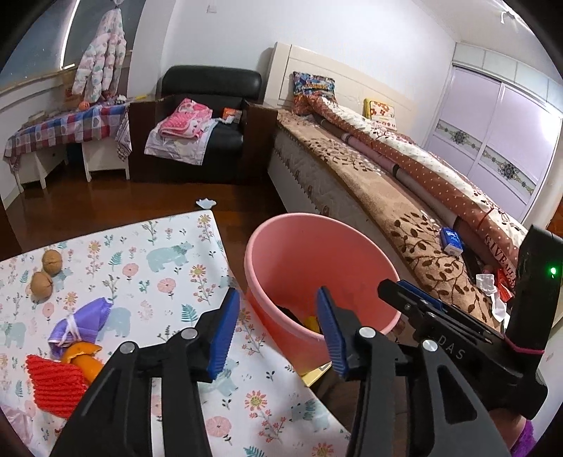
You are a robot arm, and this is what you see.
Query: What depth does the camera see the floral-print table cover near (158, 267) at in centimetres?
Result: Roughly 24.4 cm
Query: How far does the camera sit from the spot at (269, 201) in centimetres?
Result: Roughly 133.0 cm
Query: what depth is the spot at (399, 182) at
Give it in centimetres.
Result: Roughly 70.8 cm
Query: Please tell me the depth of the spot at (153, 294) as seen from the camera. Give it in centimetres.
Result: Roughly 21.7 cm
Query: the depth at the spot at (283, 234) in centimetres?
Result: Roughly 33.7 cm
